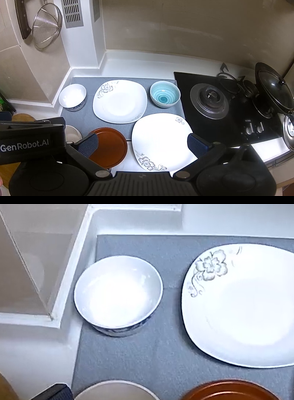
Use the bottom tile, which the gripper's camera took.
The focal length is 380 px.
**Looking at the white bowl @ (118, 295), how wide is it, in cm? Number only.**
11.7

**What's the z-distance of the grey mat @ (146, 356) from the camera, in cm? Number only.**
49.2

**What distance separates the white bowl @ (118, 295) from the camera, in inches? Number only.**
20.1

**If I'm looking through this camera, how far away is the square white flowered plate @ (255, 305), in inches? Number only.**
21.1

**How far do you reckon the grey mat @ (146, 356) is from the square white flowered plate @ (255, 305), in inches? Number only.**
6.6

